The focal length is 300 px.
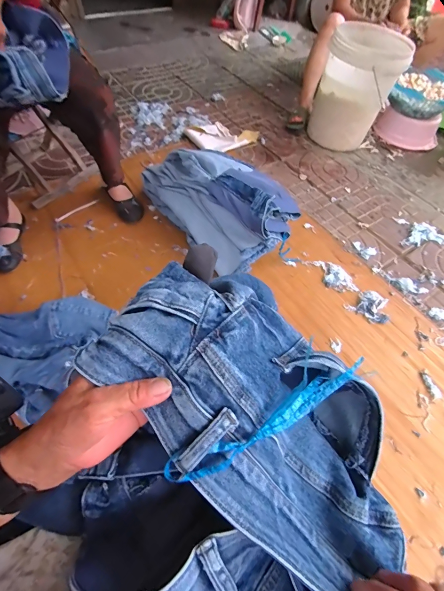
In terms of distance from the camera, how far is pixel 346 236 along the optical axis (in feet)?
3.527

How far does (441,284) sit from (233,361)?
101.6 cm

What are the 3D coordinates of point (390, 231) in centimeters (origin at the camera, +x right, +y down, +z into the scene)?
(61.2, -23.2, 110.6)

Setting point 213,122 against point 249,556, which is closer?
point 249,556

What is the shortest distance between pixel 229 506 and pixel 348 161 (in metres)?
1.517

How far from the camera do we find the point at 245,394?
0.231 m

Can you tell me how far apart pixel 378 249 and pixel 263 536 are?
3.373 feet

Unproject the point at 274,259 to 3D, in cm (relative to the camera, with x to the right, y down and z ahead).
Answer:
(16.6, -11.5, 95.4)

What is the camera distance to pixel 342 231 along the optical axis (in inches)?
42.73

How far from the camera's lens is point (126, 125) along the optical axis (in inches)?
59.31

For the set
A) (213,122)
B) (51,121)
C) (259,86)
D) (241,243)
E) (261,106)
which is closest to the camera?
(241,243)

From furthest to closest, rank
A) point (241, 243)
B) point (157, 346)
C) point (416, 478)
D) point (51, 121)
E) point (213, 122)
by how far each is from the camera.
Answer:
point (213, 122), point (51, 121), point (241, 243), point (416, 478), point (157, 346)

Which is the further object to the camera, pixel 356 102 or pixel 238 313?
pixel 356 102

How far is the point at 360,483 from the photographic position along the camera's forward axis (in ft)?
0.815

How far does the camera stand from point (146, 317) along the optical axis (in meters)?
0.233

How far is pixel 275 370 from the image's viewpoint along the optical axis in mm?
239

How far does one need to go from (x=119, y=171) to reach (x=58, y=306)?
462 millimetres

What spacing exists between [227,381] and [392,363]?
2.383ft

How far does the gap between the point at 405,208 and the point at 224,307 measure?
124.7 centimetres

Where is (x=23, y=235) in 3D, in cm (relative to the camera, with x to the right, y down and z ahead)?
(-65.7, -20.0, 100.3)

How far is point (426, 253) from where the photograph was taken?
1.044 metres

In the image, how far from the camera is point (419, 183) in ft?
4.397
